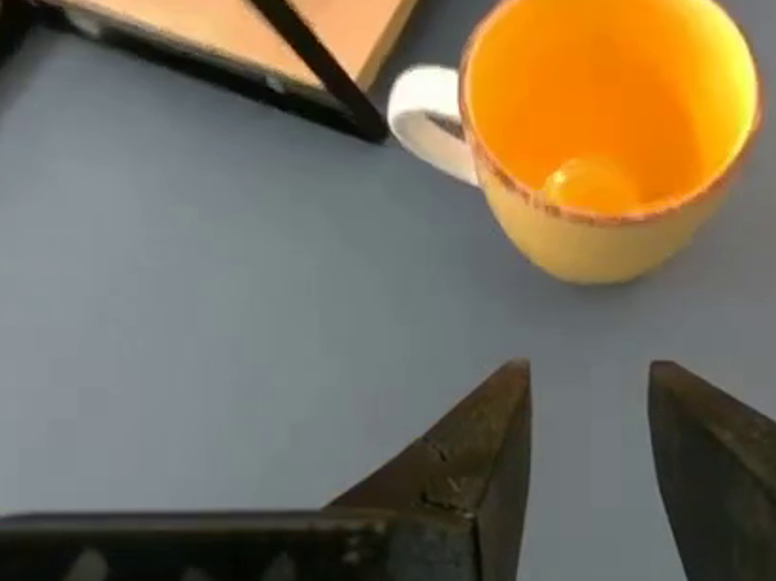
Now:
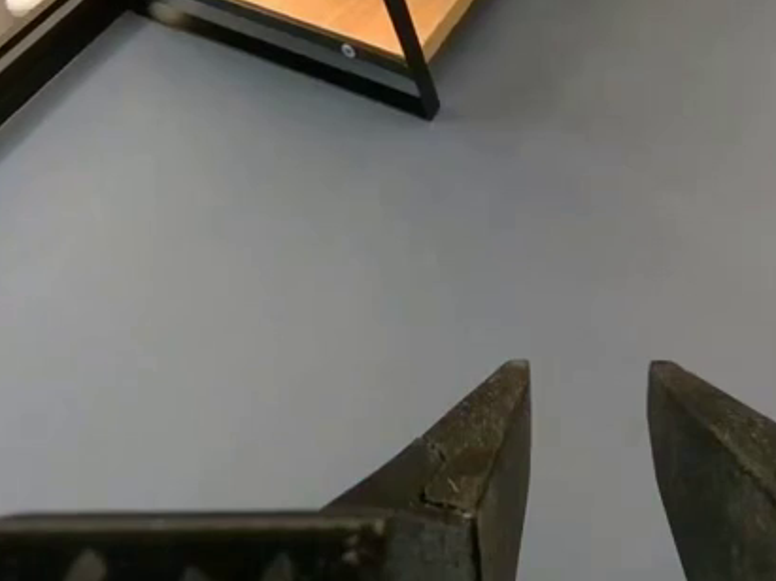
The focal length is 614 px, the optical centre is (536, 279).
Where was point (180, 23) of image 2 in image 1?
[103, 38]
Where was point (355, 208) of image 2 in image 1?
[304, 253]
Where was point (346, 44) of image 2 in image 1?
[272, 78]
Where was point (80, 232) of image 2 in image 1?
[23, 293]
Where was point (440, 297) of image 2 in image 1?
[396, 352]
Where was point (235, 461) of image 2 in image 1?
hidden
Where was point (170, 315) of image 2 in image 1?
[124, 383]
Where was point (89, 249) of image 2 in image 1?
[35, 312]
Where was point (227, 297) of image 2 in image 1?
[179, 360]
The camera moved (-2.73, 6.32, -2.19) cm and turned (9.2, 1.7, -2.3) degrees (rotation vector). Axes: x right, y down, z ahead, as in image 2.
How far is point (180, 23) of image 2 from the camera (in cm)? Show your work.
Match in image 1: (103, 38)
Lens distortion: small
Corrected for the turn = (103, 38) rotated by (-9.2, -1.7, 2.3) degrees = (106, 126)
Shift in y = 126 - 23 = 103 px
Pixels from centre = 126 - 279 = -153 px
Depth = (focal length · move down - pixels from centre · move ahead) / shift = (614 · 6.32 - (-153) · (-2.19)) / 103 = (3880.48 - 335.07) / 103 = 3545.41 / 103 = 34.4 cm
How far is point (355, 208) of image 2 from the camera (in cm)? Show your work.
Match in image 1: (304, 253)
Lens distortion: small
Corrected for the turn = (304, 253) rotated by (-9.2, -1.7, 2.3) degrees = (281, 342)
Shift in y = 342 - 208 = 134 px
Pixels from centre = 342 - 279 = 63 px
Depth = (focal length · move down - pixels from centre · move ahead) / shift = (614 · 6.32 - 63 · (-2.19)) / 134 = (3880.48 - (-137.97)) / 134 = 4018.45 / 134 = 30.0 cm
